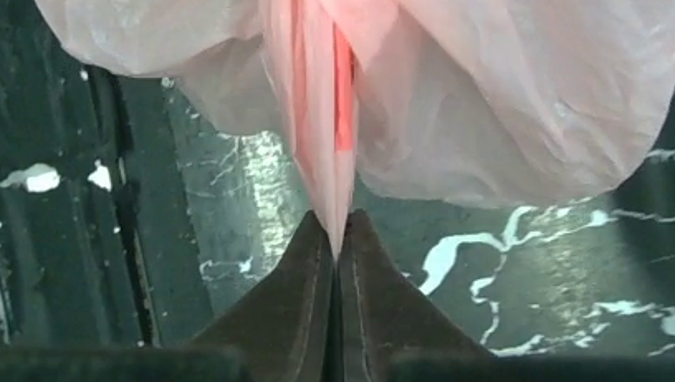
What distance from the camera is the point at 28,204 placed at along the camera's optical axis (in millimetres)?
334

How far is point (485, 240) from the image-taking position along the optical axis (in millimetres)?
315

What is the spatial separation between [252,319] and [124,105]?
0.26 m

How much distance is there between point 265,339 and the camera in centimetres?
8.3

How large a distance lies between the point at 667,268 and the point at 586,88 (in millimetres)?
206

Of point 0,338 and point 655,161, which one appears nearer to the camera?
point 655,161

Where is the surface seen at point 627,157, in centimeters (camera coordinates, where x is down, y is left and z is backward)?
(-0.7, -5.6, -13.8)

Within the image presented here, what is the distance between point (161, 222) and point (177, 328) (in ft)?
0.16

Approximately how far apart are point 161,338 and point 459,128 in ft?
0.77

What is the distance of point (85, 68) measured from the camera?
325 mm

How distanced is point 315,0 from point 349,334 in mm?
63

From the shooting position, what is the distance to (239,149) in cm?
32.0

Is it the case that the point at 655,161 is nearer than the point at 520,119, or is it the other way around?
the point at 520,119

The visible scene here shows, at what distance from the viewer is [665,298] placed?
31.1 cm

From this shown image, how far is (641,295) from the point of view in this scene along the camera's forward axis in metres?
0.31

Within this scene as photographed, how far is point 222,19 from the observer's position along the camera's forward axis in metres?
0.14

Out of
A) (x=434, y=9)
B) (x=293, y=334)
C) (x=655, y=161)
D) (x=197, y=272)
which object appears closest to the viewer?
(x=293, y=334)

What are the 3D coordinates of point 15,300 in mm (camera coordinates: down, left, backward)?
(50, 150, -340)

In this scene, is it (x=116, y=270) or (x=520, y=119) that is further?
(x=116, y=270)

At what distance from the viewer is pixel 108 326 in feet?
1.11

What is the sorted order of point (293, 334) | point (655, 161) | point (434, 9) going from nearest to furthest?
point (293, 334), point (434, 9), point (655, 161)

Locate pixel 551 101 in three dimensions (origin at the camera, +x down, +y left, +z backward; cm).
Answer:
(-1.7, -4.1, -13.5)

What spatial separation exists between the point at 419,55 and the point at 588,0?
0.106 feet
